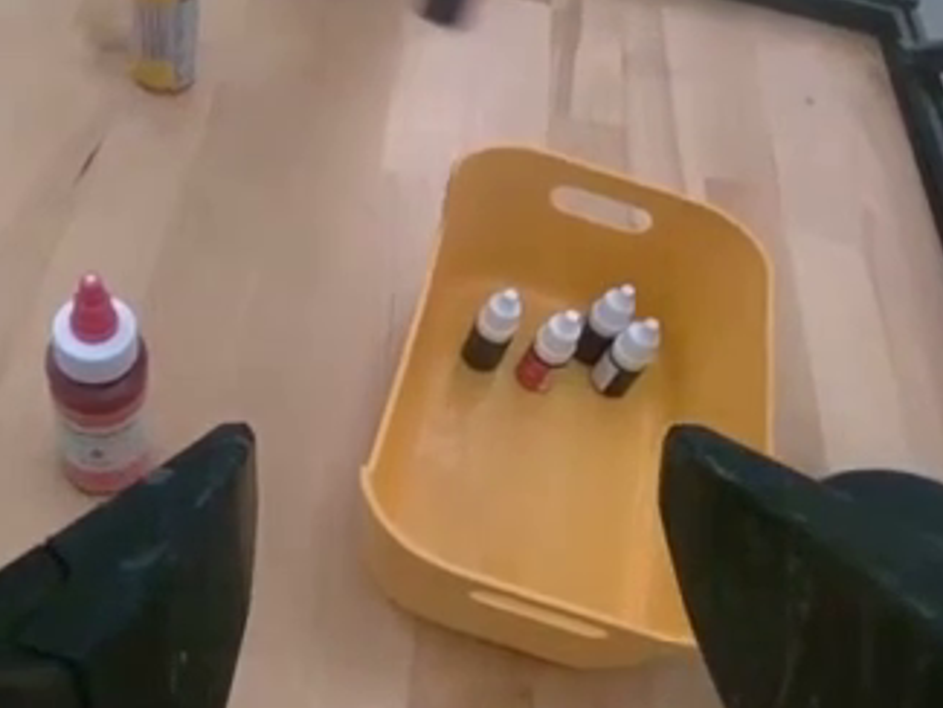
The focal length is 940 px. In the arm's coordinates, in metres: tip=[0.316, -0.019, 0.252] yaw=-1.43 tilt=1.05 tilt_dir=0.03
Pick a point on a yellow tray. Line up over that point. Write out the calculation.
Yellow tray: at (515, 535)
Where the gripper would land: below the picture
Offset right in the picture ≈ 0.107 m
Offset up in the picture ≈ 0.125 m
Picture right, in the arm's axes = (cos(yaw), sin(yaw)) = (cos(-1.43), sin(-1.43)) = (0.140, -0.990)
Picture up, in the arm's axes = (-sin(yaw), cos(yaw)) = (0.990, 0.140)
Move = offset right * picture right + offset up * picture up = 0.107 * (0.140, -0.990) + 0.125 * (0.990, 0.140) = (0.139, -0.088) m
Target = tip + move = (0.316, -0.019) + (0.139, -0.088) = (0.455, -0.107) m
Distance to move = sqrt(0.139^2 + (-0.088)^2) = 0.165 m
Lined up before moving (within 0.02 m)? 0.165 >= 0.02, so no
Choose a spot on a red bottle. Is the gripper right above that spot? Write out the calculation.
Red bottle: at (97, 346)
Where the gripper would land: below the picture
Offset right in the picture ≈ -0.064 m
Offset up in the picture ≈ 0.131 m
Picture right, in the arm's axes = (cos(yaw), sin(yaw)) = (cos(-1.43), sin(-1.43)) = (0.140, -0.990)
Picture up, in the arm's axes = (-sin(yaw), cos(yaw)) = (0.990, 0.140)
Move = offset right * picture right + offset up * picture up = -0.064 * (0.140, -0.990) + 0.131 * (0.990, 0.140) = (0.121, 0.082) m
Target = tip + move = (0.316, -0.019) + (0.121, 0.082) = (0.437, 0.063) m
Distance to move = sqrt(0.121^2 + 0.082^2) = 0.146 m
Lined up (within 0.02 m)? 0.146 >= 0.02, so no
